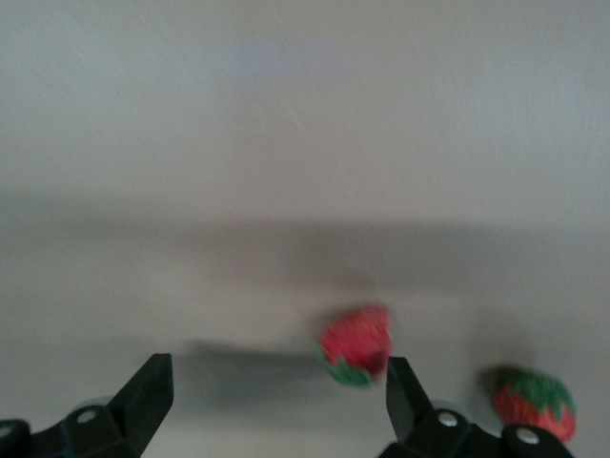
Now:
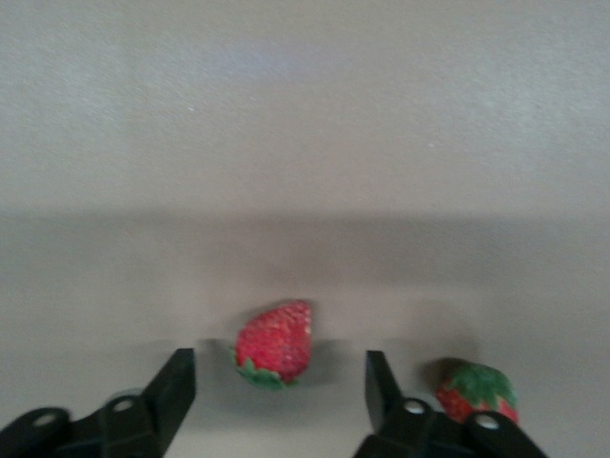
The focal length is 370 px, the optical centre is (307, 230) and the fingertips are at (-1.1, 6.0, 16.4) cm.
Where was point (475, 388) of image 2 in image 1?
[538, 395]
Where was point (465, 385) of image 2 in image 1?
[529, 391]
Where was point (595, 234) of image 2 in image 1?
out of view
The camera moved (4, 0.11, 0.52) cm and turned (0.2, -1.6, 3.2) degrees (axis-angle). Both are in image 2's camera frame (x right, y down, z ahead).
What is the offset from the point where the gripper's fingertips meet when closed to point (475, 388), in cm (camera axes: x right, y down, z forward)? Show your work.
In image 1: (538, 395)
Lens distortion: small
Corrected for the turn = (538, 395) rotated by (-0.2, 1.6, -3.2) degrees = (562, 386)
Parallax in x = 562 − 475 = 87 px
Pixels from centre = 562 − 307 = 255 px
Depth = (focal length × move right − pixels from centre × move ahead) ÷ parallax = (370 × 4 − 255 × 0.52) ÷ 87 = (1480 − 132.6) ÷ 87 = 1347.4 ÷ 87 = 15.5 cm
Right of the camera = (x − centre x) × depth ÷ focal length = (475 − 307) × 15.5 ÷ 370 = 7.0 cm
Down from the camera = (y − centre y) × depth ÷ focal length = (388 − 230) × 15.5 ÷ 370 = 6.6 cm
Offset = (right, down, depth) − fingertips = (7.0, 6.6, 15.5) − (-1.1, 6.0, 16.4) = (8.1, 0.6, -0.9) cm
Between the fingers? no
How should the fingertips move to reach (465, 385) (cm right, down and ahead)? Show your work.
In image 1: (529, 391)
Lens distortion: small
Corrected for the turn = (529, 391) rotated by (-0.2, 1.6, -3.2) degrees = (553, 382)
Parallax in x = 553 − 465 = 88 px
Pixels from centre = 553 − 307 = 246 px
Depth = (focal length × move right − pixels from centre × move ahead) ÷ parallax = (370 × 4 − 246 × 0.52) ÷ 88 = (1480 − 127.92) ÷ 88 = 1352.08 ÷ 88 = 15.4 cm
Right of the camera = (x − centre x) × depth ÷ focal length = (465 − 307) × 15.4 ÷ 370 = 6.6 cm
Down from the camera = (y − centre y) × depth ÷ focal length = (385 − 230) × 15.4 ÷ 370 = 6.5 cm
Offset = (right, down, depth) − fingertips = (6.6, 6.5, 15.4) − (-1.1, 6.0, 16.4) = (7.7, 0.5, -1.0) cm
Between the fingers? no
